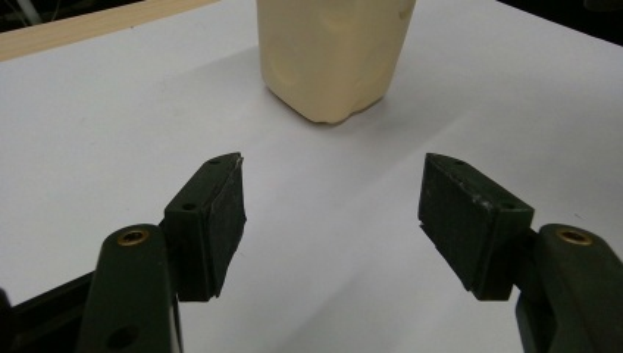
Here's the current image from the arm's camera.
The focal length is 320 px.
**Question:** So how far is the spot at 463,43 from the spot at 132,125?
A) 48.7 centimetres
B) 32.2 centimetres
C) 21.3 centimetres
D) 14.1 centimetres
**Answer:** B

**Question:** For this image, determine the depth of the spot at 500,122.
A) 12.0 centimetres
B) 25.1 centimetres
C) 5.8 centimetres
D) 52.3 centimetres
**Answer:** B

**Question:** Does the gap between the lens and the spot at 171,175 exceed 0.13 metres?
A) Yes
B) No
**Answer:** A

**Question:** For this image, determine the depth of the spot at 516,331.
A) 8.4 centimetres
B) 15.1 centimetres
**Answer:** B

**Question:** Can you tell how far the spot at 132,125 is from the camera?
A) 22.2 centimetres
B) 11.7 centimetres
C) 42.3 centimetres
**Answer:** A

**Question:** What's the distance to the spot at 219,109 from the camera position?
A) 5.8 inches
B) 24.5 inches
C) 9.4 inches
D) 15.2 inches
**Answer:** C

